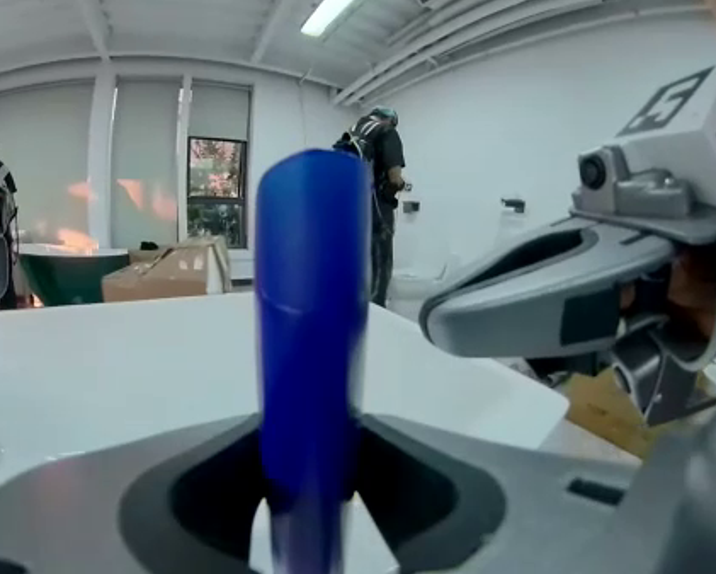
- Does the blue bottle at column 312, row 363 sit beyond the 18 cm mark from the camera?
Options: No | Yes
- No
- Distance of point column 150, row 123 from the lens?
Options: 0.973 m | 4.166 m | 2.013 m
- 2.013 m
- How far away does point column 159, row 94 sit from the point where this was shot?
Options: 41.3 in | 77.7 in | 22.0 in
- 77.7 in
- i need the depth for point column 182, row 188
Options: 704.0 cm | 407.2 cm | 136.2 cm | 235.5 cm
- 235.5 cm
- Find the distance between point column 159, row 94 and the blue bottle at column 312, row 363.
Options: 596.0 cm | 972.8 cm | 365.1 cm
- 365.1 cm
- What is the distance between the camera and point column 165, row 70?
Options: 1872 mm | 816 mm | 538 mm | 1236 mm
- 1872 mm
